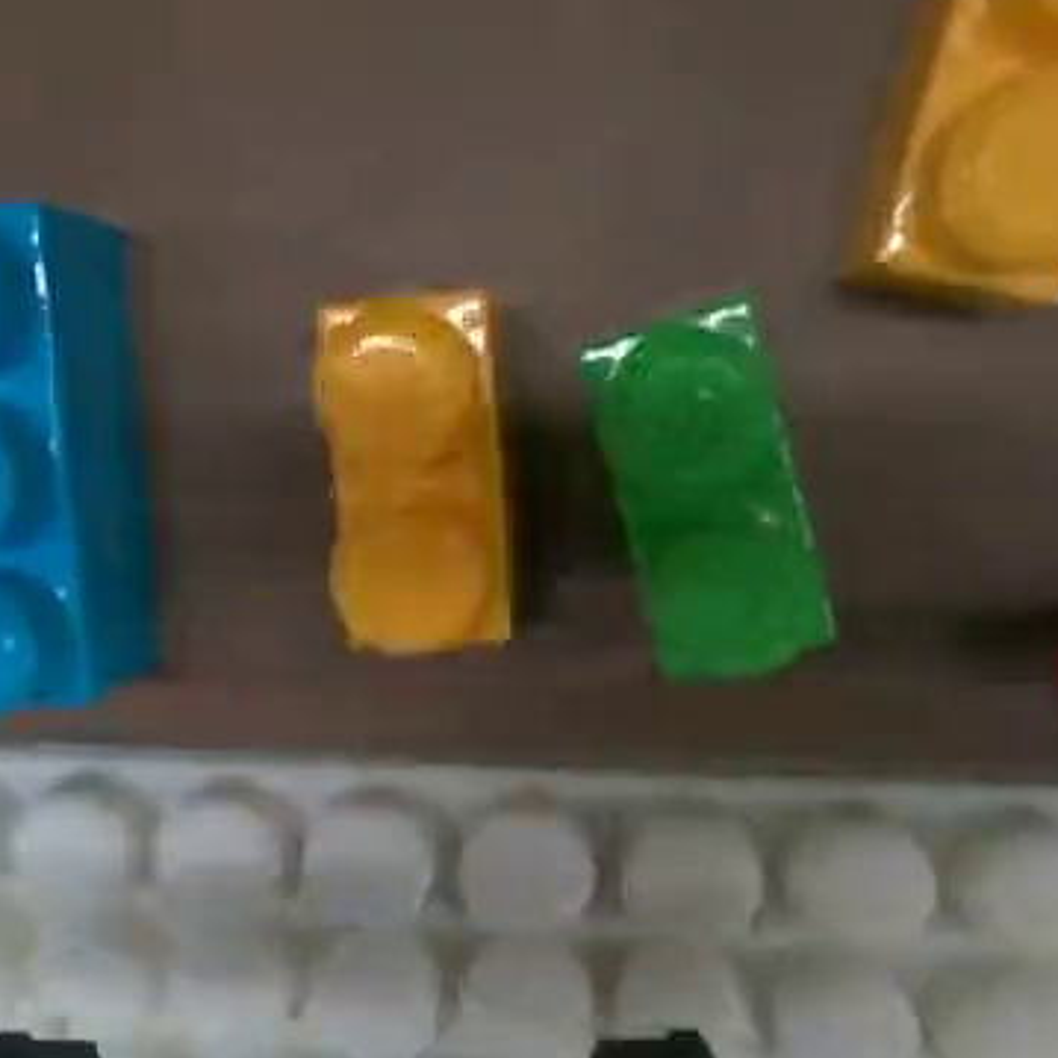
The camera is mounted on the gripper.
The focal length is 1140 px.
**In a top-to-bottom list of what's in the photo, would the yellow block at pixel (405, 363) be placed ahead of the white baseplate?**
yes

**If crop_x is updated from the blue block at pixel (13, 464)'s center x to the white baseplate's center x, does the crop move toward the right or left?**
right

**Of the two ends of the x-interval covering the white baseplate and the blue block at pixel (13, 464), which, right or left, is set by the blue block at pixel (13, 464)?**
left

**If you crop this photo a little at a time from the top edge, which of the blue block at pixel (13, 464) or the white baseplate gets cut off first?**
the blue block

